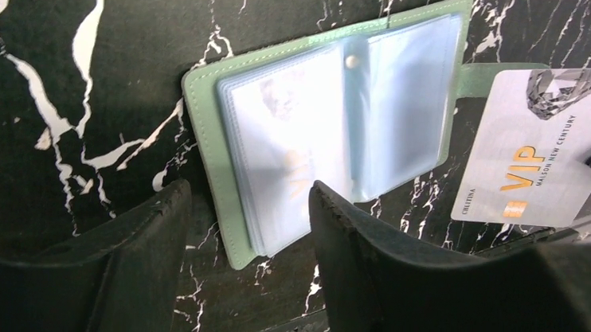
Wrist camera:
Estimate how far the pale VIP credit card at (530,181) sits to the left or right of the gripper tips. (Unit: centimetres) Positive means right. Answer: 13.0
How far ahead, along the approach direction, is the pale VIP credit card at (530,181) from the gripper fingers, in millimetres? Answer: 5
